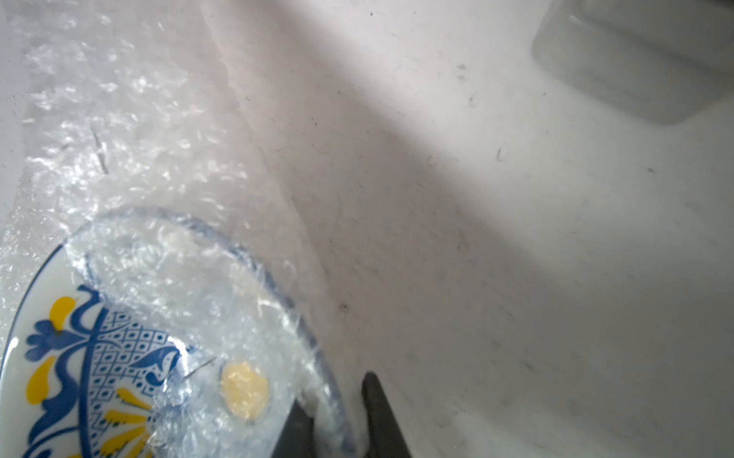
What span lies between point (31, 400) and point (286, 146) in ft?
0.373

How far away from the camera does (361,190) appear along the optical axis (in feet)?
0.415

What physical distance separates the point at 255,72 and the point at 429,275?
10.5 cm

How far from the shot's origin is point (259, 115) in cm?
13.2

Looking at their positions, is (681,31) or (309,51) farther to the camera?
(309,51)

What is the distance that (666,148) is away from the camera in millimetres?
110

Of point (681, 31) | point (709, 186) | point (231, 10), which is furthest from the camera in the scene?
point (231, 10)

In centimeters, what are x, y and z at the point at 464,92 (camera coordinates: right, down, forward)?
(3.5, -4.6, 11.9)

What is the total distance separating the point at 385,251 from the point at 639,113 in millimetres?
90

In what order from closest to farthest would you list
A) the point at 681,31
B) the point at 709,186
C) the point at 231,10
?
the point at 681,31
the point at 709,186
the point at 231,10

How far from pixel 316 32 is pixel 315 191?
0.061 metres

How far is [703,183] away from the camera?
0.109 meters

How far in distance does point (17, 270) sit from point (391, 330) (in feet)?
0.607

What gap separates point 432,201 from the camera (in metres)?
0.122

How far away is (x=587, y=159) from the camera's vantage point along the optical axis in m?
0.113

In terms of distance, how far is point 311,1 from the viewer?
12.9 centimetres

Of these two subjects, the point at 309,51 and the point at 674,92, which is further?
the point at 309,51

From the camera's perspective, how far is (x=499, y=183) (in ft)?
0.386

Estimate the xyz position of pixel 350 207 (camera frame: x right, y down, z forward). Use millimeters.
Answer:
(-7, -8, 127)

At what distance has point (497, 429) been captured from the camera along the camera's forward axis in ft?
0.398

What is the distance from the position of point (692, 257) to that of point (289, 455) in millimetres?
126

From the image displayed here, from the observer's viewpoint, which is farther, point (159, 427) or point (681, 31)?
point (159, 427)

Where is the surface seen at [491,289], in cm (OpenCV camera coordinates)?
(4.2, 1.9, 12.0)
